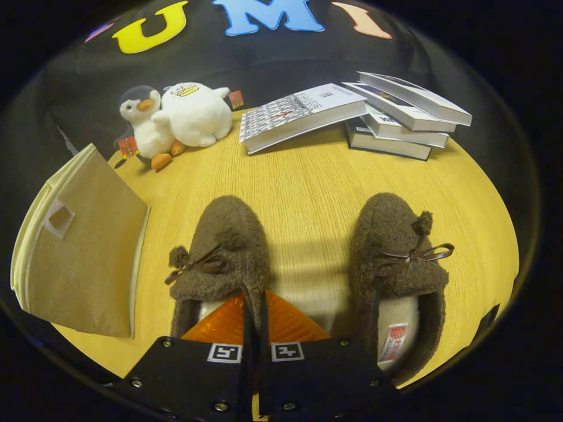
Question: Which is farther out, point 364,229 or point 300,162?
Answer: Point 300,162.

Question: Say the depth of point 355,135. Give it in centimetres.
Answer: 29.4 cm.

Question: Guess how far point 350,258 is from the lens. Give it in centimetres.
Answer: 20.8 cm.

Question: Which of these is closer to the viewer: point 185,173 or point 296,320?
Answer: Point 296,320.

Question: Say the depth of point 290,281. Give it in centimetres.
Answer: 20.2 cm.

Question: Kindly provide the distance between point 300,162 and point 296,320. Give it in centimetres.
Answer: 27.6 cm.

